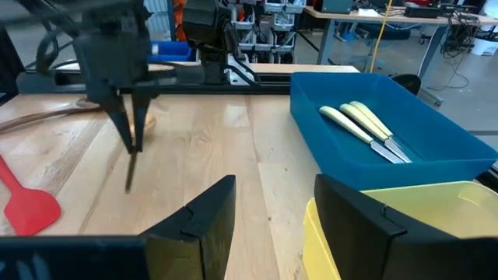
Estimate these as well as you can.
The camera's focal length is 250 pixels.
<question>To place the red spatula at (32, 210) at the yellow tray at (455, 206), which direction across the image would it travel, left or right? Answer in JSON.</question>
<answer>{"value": "right"}</answer>
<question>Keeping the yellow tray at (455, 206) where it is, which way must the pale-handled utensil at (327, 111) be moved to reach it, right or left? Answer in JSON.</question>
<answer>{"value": "right"}</answer>
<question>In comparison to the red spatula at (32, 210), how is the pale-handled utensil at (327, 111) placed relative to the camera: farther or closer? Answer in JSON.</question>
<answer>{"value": "farther"}</answer>
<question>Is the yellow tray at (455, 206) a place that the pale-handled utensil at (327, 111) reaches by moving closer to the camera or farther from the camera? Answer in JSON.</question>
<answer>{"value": "closer"}</answer>
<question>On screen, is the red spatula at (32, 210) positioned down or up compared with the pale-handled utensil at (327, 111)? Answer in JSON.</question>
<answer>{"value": "down"}</answer>
